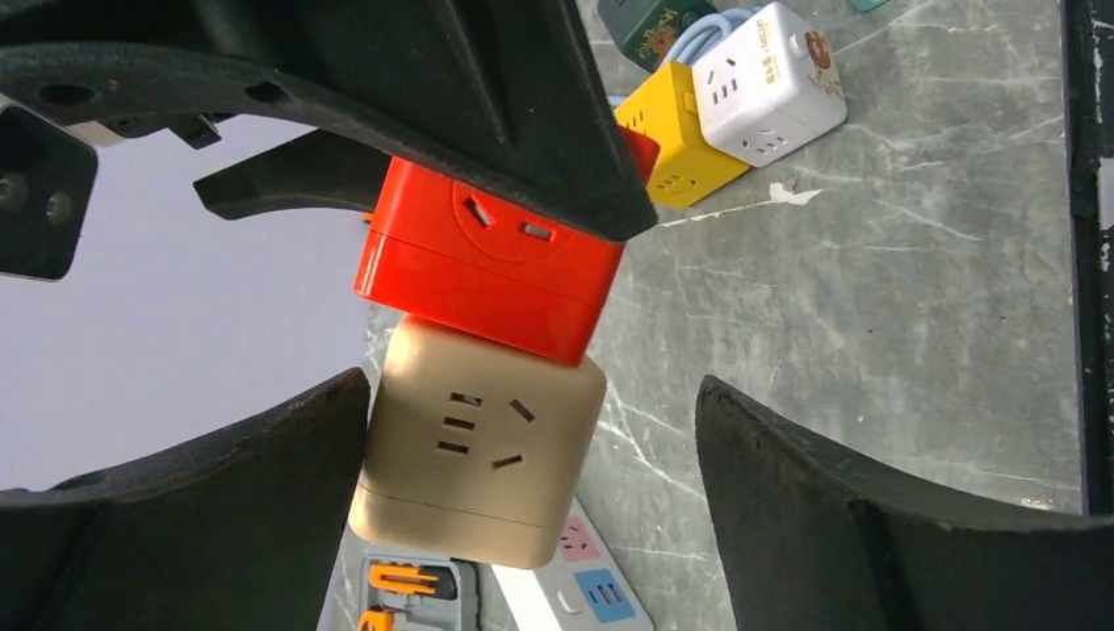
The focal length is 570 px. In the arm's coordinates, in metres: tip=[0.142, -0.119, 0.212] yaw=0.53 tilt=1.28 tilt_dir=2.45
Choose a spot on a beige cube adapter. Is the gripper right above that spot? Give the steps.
Beige cube adapter: pixel (485, 413)
Spot straight below the gripper: (532, 385)
Gap right in the image ~ 0.000 m
Gap up in the image ~ -0.008 m
Image right, in the arm's axes = (cos(yaw), sin(yaw)) = (cos(0.53), sin(0.53)) = (0.863, 0.506)
Image up, in the arm's axes = (-sin(yaw), cos(yaw)) = (-0.506, 0.863)
Move = gap right * image right + gap up * image up = 0.000 * (0.863, 0.506) + (-0.008) * (-0.506, 0.863) = (0.004, -0.007) m
New position = tip + move = (0.142, -0.119) + (0.004, -0.007) = (0.146, -0.126) m
Length of the move = sqrt(0.004**2 + (-0.007)**2) = 0.008 m
Lined up (within 0.02 m)? 0.008 < 0.02, so yes
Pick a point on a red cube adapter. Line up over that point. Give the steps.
Red cube adapter: pixel (477, 266)
Spot straight below the gripper: (532, 385)
Gap right in the image ~ 0.009 m, after correcting for the viewing angle (in raw pixels, the point is left of the landing spot)
Gap up in the image ~ 0.025 m
Image right, in the arm's axes = (cos(yaw), sin(yaw)) = (cos(0.53), sin(0.53)) = (0.863, 0.506)
Image up, in the arm's axes = (-sin(yaw), cos(yaw)) = (-0.506, 0.863)
Move = gap right * image right + gap up * image up = 0.009 * (0.863, 0.506) + 0.025 * (-0.506, 0.863) = (-0.005, 0.026) m
New position = tip + move = (0.142, -0.119) + (-0.005, 0.026) = (0.137, -0.093) m
Length of the move = sqrt((-0.005)**2 + 0.026**2) = 0.026 m
Lined up to begin with (within 0.02 m)? 0.026 >= 0.02, so no
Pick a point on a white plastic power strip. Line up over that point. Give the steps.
White plastic power strip: pixel (574, 594)
Spot straight below the gripper: (532, 385)
Gap right in the image ~ -0.148 m, after correcting for the viewing angle (in raw pixels, the point is right of the landing spot)
Gap up in the image ~ -0.099 m
Image right, in the arm's axes = (cos(yaw), sin(yaw)) = (cos(0.53), sin(0.53)) = (0.863, 0.506)
Image up, in the arm's axes = (-sin(yaw), cos(yaw)) = (-0.506, 0.863)
Move = gap right * image right + gap up * image up = -0.148 * (0.863, 0.506) + (-0.099) * (-0.506, 0.863) = (-0.078, -0.160) m
New position = tip + move = (0.142, -0.119) + (-0.078, -0.160) = (0.064, -0.279) m
Length of the move = sqrt((-0.078)**2 + (-0.160)**2) = 0.178 m
Lined up to begin with (within 0.02 m)? 0.178 >= 0.02, so no
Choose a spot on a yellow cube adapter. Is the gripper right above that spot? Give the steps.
Yellow cube adapter: pixel (694, 170)
Spot straight below the gripper: (532, 385)
Gap right in the image ~ -0.063 m, after correcting for the viewing angle (in raw pixels, the point is right of the landing spot)
Gap up in the image ~ 0.148 m
Image right, in the arm's axes = (cos(yaw), sin(yaw)) = (cos(0.53), sin(0.53)) = (0.863, 0.506)
Image up, in the arm's axes = (-sin(yaw), cos(yaw)) = (-0.506, 0.863)
Move = gap right * image right + gap up * image up = -0.063 * (0.863, 0.506) + 0.148 * (-0.506, 0.863) = (-0.129, 0.096) m
New position = tip + move = (0.142, -0.119) + (-0.129, 0.096) = (0.013, -0.023) m
Length of the move = sqrt((-0.129)**2 + 0.096**2) = 0.161 m
Lined up (within 0.02 m)? 0.161 >= 0.02, so no
